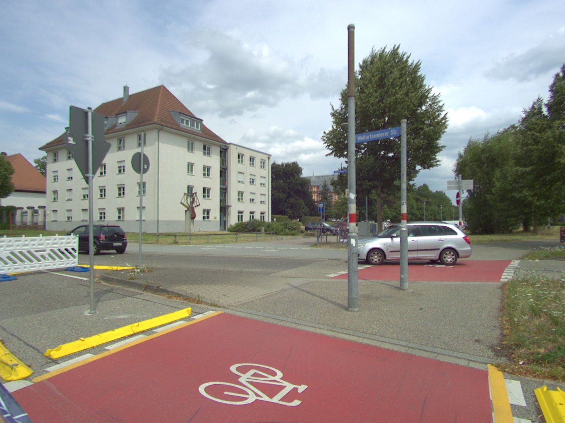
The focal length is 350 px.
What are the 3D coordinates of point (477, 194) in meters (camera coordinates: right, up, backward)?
(20.19, 1.68, -37.32)

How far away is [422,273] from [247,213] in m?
42.9

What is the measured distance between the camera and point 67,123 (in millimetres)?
5325

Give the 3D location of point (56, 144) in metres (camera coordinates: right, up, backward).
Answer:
(-31.54, 9.09, -48.06)

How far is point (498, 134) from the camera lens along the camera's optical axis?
1465 inches

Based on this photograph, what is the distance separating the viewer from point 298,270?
10.9m

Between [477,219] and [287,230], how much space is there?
71.3ft

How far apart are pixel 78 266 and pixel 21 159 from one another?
69.7 m

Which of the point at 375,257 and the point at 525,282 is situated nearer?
the point at 525,282

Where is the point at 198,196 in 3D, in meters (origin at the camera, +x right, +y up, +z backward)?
(-10.47, 1.78, -43.38)

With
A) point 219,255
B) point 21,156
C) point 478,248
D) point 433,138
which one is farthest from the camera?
point 21,156

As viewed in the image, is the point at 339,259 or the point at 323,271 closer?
the point at 323,271

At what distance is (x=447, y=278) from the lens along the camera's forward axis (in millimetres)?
9288

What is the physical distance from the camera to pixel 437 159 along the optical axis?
72.5 ft

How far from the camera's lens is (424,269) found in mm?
11149

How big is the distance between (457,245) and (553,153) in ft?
37.2

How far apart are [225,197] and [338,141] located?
29618 millimetres

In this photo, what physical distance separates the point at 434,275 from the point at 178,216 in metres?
34.7

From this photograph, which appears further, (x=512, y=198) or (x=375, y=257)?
(x=512, y=198)

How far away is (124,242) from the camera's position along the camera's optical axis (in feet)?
53.1

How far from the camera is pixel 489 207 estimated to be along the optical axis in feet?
123

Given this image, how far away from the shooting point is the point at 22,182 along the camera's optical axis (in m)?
62.7

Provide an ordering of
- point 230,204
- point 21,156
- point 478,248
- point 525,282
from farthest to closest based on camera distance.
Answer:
point 21,156
point 230,204
point 478,248
point 525,282
